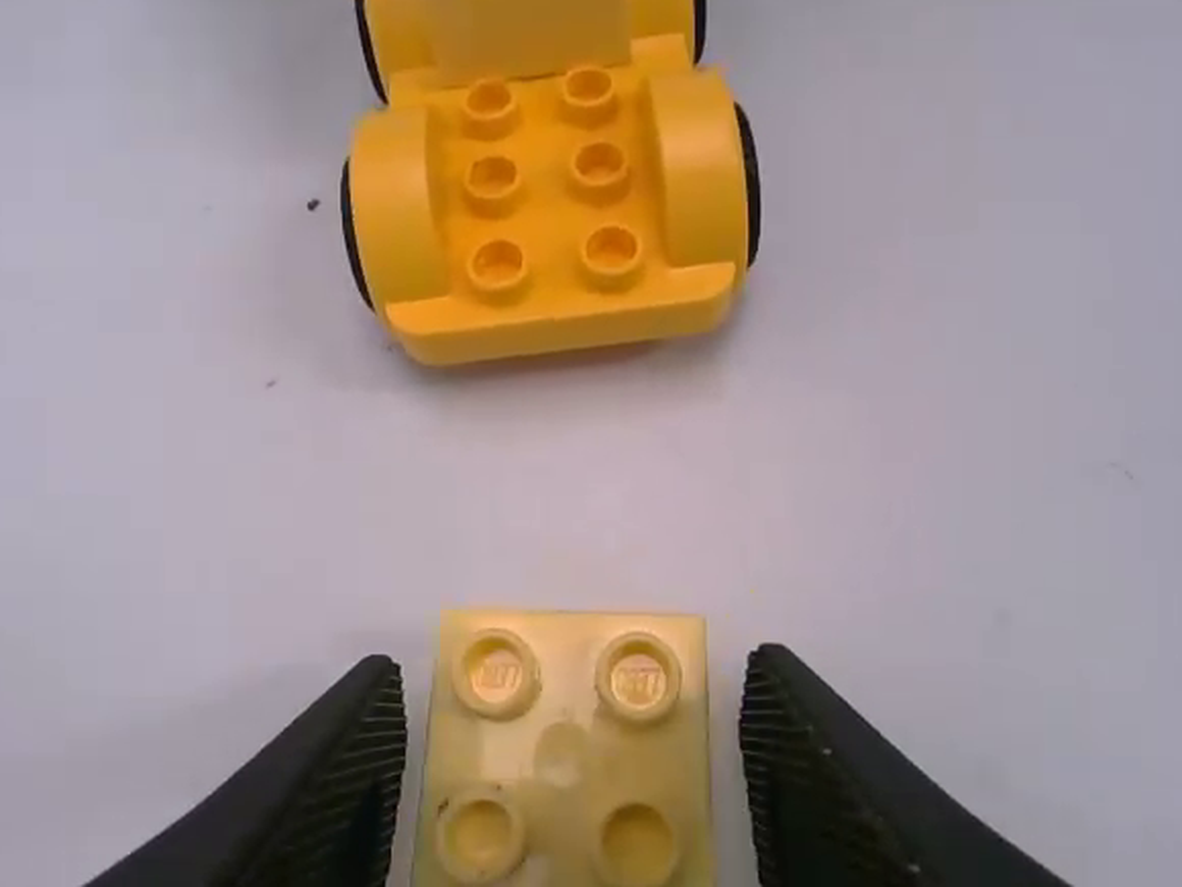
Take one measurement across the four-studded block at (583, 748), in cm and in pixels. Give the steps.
Real size ≈ 3.0 cm
Endpoints: (426, 748), (708, 748)
Size in the image = 708 - 426 = 282 px
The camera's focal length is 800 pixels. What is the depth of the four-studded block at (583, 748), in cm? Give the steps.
Depth = focal length × real size / size in the image = 800 × 3.0 / 282 = 8.5 cm
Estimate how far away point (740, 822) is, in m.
0.10
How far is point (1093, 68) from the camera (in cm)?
14.8
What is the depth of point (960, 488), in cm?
11.5
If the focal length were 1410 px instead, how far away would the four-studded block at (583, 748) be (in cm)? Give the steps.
Depth = focal length × real size / size in the image = 1410 × 3.0 / 282 = 15.0 cm
